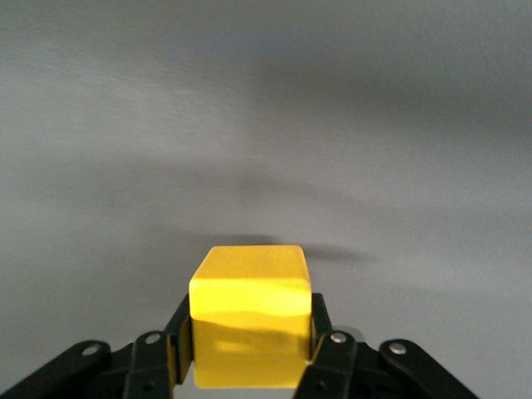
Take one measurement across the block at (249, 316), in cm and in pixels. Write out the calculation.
Real span ≈ 4.8 cm
Edge pixels: (190, 316), (312, 316)
Apparent span = 312 − 190 = 122 px
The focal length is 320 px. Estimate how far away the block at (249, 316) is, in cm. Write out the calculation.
Depth = focal length × real span ÷ apparent span = 320 × 4.8 ÷ 122 = 12.6 cm
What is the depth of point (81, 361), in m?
0.10
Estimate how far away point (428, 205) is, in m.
0.20
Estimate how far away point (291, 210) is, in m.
0.20
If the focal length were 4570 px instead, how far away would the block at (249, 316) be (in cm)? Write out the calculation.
Depth = focal length × real span ÷ apparent span = 4570 × 4.8 ÷ 122 = 179.8 cm
